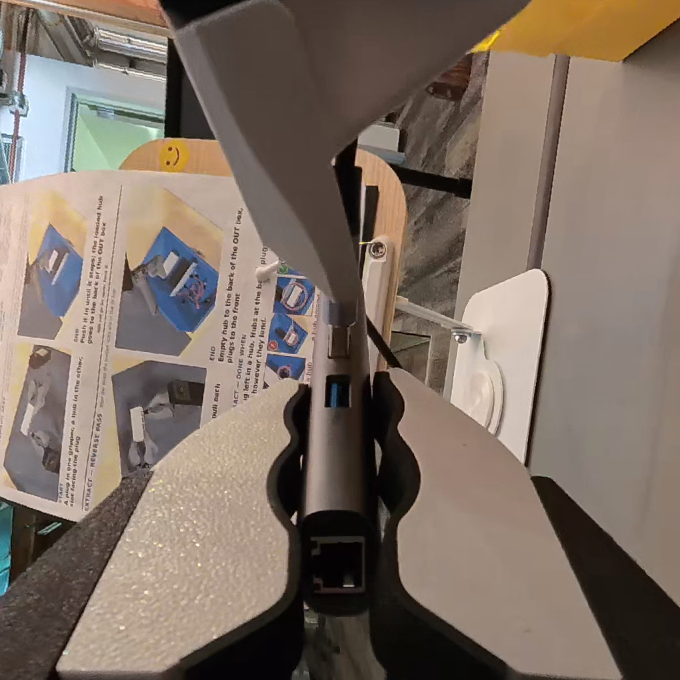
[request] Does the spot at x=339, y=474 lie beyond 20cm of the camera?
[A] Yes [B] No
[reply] B
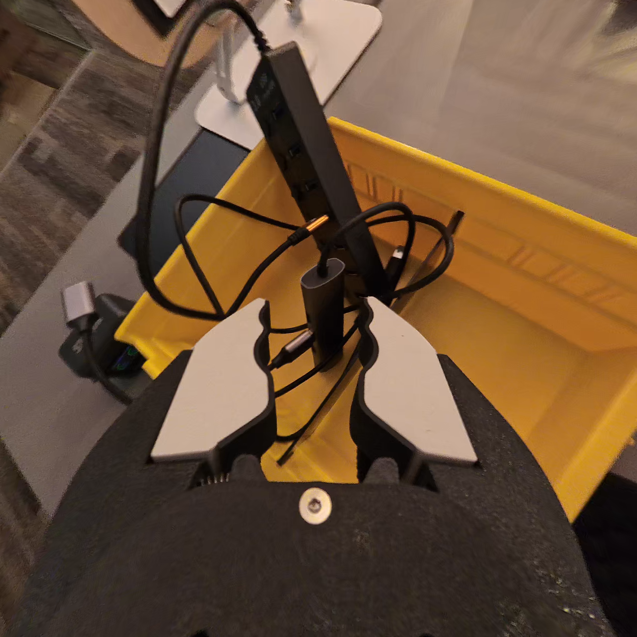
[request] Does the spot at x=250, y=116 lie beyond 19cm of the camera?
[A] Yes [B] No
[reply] A
